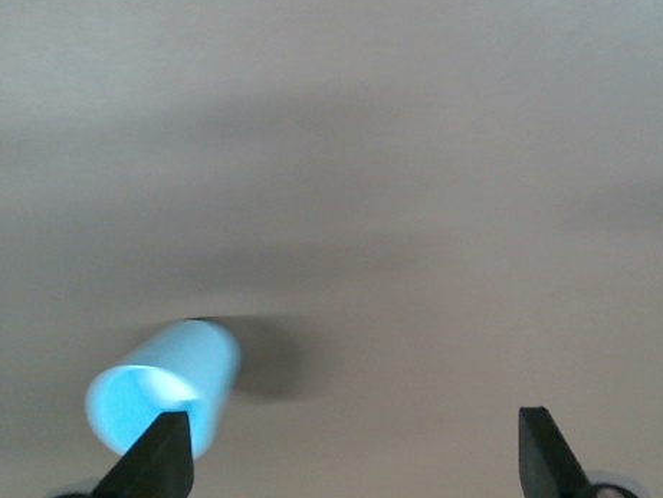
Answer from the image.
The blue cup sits 24 centimeters from the gripper's fingertips.
